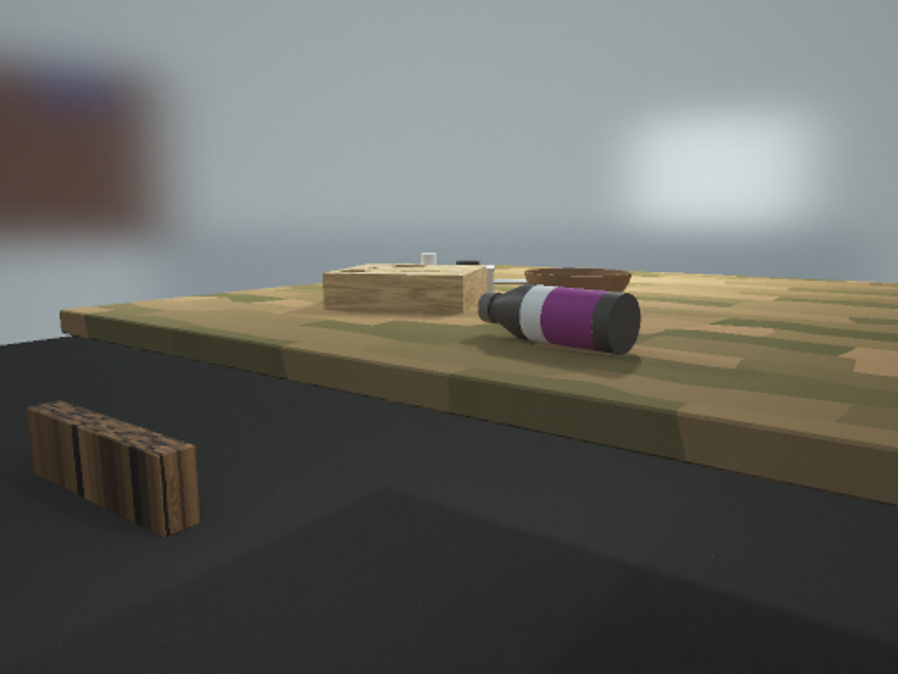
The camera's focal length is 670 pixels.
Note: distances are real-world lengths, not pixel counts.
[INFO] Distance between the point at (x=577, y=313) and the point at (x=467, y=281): 27.6 cm
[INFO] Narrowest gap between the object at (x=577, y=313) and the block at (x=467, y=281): 13.0 cm
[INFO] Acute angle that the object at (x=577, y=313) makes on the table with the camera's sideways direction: 46°
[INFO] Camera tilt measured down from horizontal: 10°
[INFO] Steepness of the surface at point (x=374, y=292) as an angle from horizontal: 90°
